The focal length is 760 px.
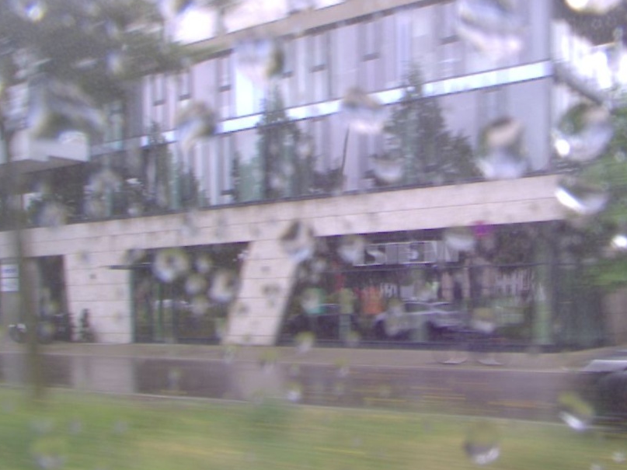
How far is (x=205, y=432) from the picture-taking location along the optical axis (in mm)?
6871

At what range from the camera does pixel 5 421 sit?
25.8ft

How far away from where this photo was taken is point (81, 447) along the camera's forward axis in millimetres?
6714

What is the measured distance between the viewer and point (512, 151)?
84.2ft

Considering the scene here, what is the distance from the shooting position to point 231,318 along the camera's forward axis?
2657cm

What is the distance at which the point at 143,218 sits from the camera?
2984cm

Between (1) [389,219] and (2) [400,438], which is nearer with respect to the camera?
(2) [400,438]

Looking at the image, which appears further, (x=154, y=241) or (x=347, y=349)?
(x=154, y=241)

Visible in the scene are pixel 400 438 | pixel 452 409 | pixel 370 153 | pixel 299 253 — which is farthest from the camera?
pixel 370 153

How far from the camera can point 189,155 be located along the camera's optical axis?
2931 centimetres

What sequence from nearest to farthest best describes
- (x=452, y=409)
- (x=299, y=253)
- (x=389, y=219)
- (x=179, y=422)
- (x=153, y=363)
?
1. (x=452, y=409)
2. (x=179, y=422)
3. (x=153, y=363)
4. (x=389, y=219)
5. (x=299, y=253)

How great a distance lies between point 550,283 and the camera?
778 inches

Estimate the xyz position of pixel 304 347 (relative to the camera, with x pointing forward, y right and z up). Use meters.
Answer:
(24.26, -0.25, -3.43)

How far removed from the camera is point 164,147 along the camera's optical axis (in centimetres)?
2991

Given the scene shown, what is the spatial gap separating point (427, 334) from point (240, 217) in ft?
25.5

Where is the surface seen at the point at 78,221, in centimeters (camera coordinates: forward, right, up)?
(3277, -933, 41)

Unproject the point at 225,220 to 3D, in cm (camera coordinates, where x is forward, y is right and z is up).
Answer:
(2703, -290, 44)

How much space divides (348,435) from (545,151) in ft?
53.1

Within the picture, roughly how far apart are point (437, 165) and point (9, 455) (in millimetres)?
16966

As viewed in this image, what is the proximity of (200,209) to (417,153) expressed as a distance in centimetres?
895

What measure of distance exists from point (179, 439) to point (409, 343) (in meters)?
15.9

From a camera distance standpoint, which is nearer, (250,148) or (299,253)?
(299,253)

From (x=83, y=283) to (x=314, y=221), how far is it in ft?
39.3
